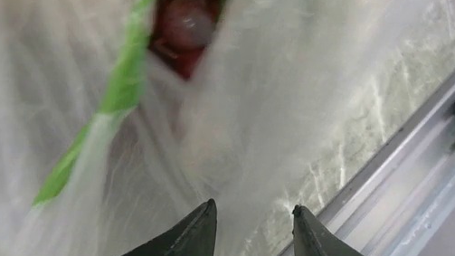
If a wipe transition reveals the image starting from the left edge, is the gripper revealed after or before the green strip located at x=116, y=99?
After.
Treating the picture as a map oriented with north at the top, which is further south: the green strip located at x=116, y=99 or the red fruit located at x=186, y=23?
The green strip.
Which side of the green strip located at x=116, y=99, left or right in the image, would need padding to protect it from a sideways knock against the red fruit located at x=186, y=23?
Right.
